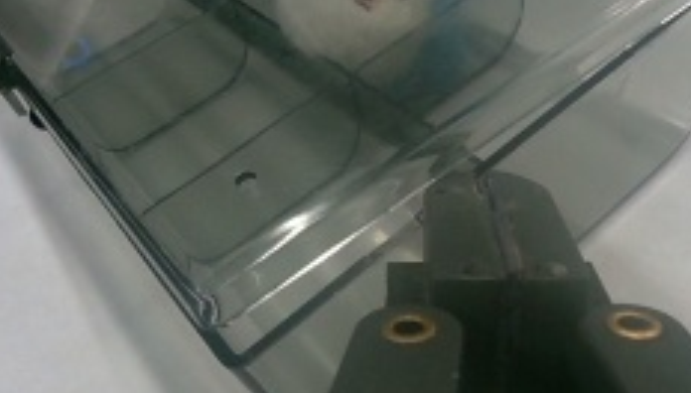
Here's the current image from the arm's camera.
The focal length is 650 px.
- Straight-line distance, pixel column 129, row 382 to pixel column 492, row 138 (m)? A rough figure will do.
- 0.10 meters
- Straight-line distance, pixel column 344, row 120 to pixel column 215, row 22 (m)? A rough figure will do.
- 0.08 meters
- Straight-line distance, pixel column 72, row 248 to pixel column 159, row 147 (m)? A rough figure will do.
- 0.04 meters
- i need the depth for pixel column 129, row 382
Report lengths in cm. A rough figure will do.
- 15 centimeters
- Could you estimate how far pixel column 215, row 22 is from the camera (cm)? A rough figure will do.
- 24 centimeters
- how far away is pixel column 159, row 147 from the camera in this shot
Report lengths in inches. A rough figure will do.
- 8 inches
